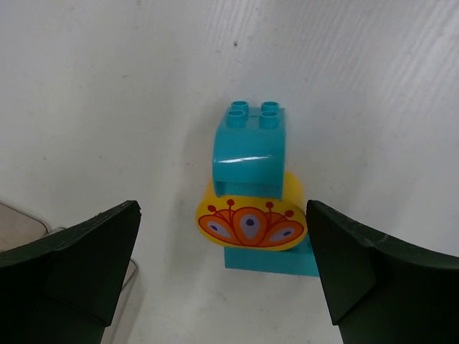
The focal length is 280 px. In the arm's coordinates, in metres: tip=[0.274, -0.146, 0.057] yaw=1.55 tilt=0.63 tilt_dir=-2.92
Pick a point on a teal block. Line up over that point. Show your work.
Teal block: at (297, 261)
Spot straight below the gripper: (221, 204)
Error right in the picture: about 0.043 m
Error up in the picture: about -0.039 m
Picture right, in the arm's axes = (cos(yaw), sin(yaw)) = (cos(1.55), sin(1.55)) = (0.021, 1.000)
Picture up, in the arm's axes = (-sin(yaw), cos(yaw)) = (-1.000, 0.021)
Move = error right * picture right + error up * picture up = 0.043 * (0.021, 1.000) + (-0.039) * (-1.000, 0.021) = (0.040, 0.042) m
Target = tip + move = (0.274, -0.146) + (0.040, 0.042) = (0.314, -0.104) m
Distance to move = sqrt(0.040^2 + 0.042^2) = 0.058 m
Lined up to begin with (within 0.02 m)? 0.058 >= 0.02, so no
